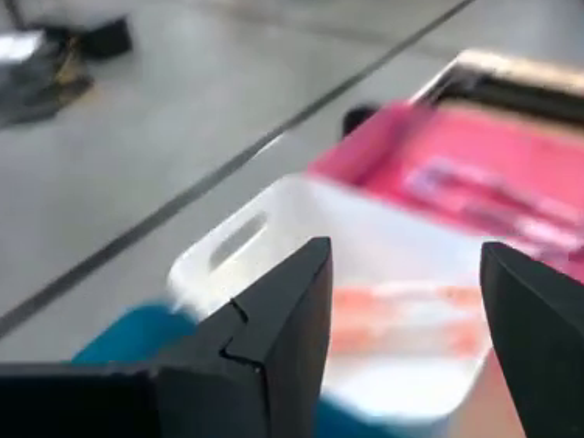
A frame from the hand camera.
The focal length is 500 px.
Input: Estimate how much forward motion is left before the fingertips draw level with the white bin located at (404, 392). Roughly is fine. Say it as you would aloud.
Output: One hundred sixty-four millimetres.
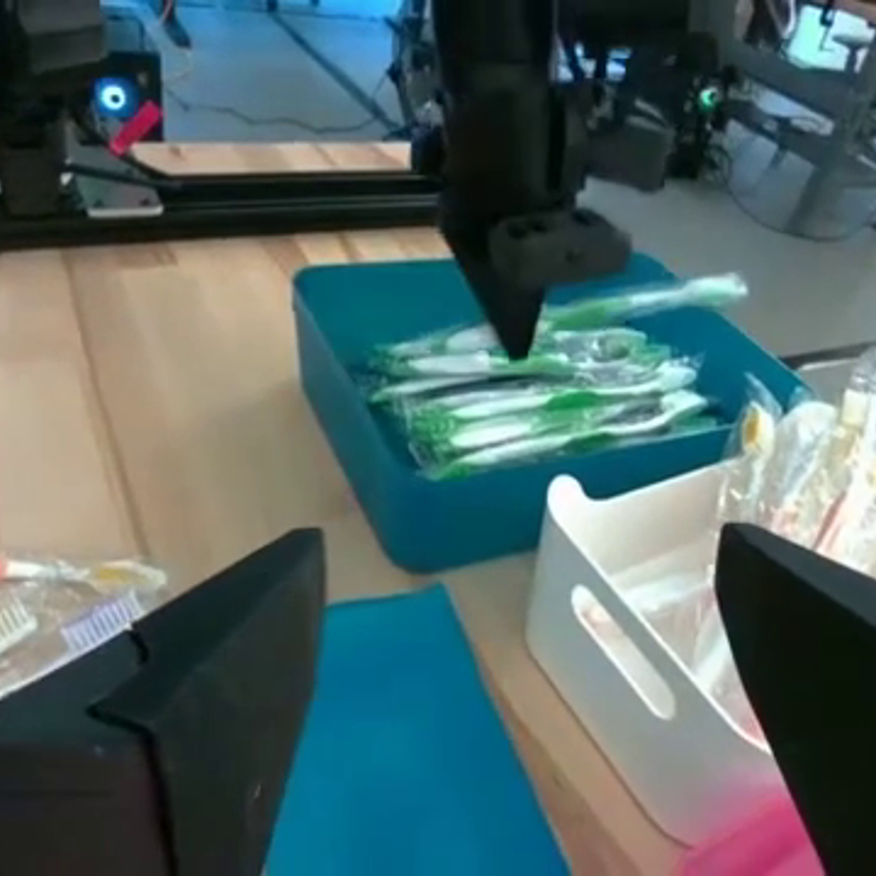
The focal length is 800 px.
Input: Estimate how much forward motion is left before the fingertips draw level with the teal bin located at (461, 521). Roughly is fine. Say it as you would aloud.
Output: Two hundred twenty-three millimetres.
